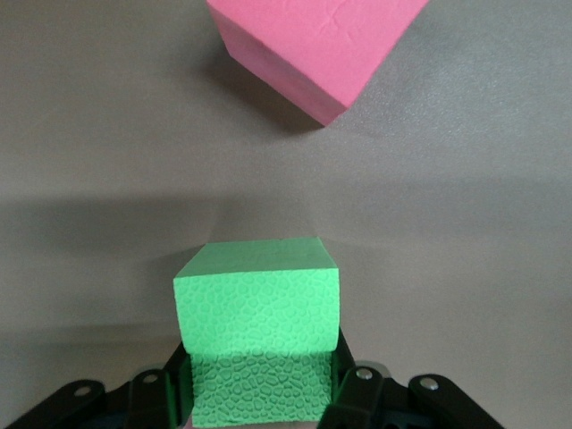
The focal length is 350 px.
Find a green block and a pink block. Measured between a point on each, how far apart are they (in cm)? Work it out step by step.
Green block: pixel (251, 297), depth ≈ 12.7 cm
Pink block: pixel (316, 49), depth ≈ 11.2 cm
Offset in the image plane ≈ 8.7 cm
Depth offset = 12.7 - 11.2 = 1.5 cm
Distance = √(offset in the image plane² + depth offset²) = √(8.7² + 1.5²) = 8.8 cm
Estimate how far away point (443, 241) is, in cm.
18.5
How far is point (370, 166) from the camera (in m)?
0.177
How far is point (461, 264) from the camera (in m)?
0.187
